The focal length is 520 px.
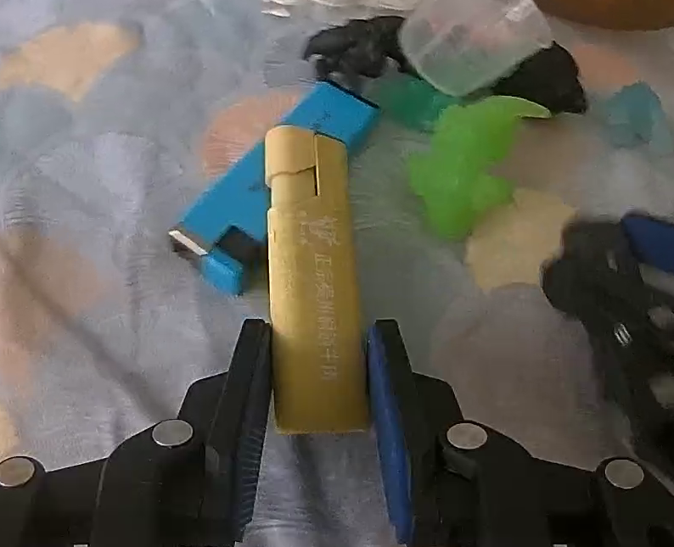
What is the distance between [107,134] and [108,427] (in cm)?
9.3

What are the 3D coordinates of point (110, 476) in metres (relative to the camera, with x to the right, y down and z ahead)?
(-0.032, 0.031, 0.068)

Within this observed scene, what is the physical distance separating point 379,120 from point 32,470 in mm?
152

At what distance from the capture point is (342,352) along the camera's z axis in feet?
0.373

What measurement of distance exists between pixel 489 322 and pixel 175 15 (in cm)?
16.7

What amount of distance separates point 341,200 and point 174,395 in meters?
0.063

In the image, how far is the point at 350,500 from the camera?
4.54 inches

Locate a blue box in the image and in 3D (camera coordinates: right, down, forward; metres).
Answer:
(240, 195), at (-0.026, -0.021, 0.137)

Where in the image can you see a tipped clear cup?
[469, 33]

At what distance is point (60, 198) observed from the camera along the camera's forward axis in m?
0.137

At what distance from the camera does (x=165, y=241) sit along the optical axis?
0.453ft

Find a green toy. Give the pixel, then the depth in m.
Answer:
(460, 164), 0.144 m

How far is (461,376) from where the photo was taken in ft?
0.450

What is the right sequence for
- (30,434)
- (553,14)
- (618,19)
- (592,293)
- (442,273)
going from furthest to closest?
(553,14), (618,19), (442,273), (592,293), (30,434)

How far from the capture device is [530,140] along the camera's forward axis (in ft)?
0.624

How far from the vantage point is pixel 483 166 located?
146 millimetres

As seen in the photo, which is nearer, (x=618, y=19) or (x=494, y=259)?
(x=494, y=259)

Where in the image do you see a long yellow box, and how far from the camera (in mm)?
(307, 271), 118 mm

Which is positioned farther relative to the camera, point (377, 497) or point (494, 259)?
point (494, 259)

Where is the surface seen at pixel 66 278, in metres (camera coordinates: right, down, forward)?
(-0.071, 0.003, 0.126)

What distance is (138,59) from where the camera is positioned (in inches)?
6.69
